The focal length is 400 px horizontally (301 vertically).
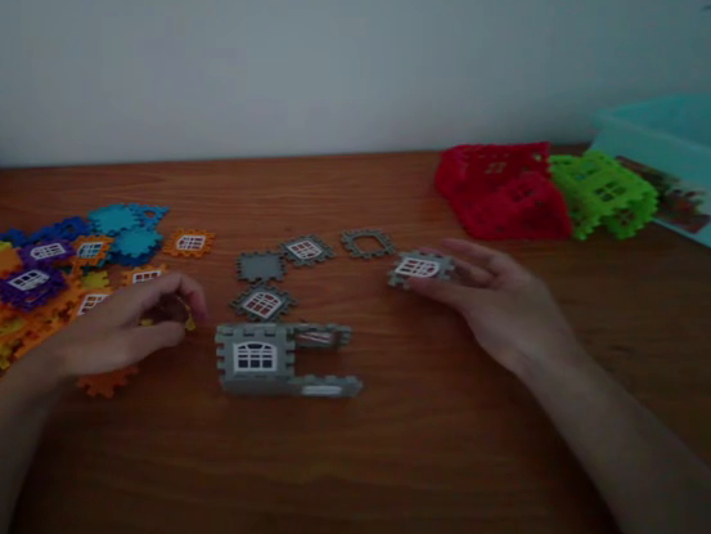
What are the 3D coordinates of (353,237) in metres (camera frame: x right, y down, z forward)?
(-0.005, -0.046, 0.482)

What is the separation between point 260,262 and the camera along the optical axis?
1.409 feet

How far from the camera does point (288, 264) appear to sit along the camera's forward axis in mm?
433

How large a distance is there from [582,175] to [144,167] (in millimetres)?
566

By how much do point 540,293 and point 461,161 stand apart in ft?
0.876

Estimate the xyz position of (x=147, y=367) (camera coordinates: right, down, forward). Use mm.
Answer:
(-177, 117, 328)

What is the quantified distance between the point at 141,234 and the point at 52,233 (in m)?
0.115

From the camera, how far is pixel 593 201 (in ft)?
1.611

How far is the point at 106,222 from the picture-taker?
433mm

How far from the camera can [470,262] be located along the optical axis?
403mm

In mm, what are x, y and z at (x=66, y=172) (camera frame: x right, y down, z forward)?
(-454, -193, 521)

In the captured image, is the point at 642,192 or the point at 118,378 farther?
the point at 642,192

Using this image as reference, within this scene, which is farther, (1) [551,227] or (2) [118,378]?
(1) [551,227]

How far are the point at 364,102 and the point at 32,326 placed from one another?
0.865 metres

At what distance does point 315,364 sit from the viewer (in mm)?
365

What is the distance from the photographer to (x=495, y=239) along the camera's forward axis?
1.682ft

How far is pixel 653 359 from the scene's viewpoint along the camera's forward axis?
1.408 feet

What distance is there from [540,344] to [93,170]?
62.0cm

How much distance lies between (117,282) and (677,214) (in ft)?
1.979

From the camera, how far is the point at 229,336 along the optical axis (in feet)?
0.882
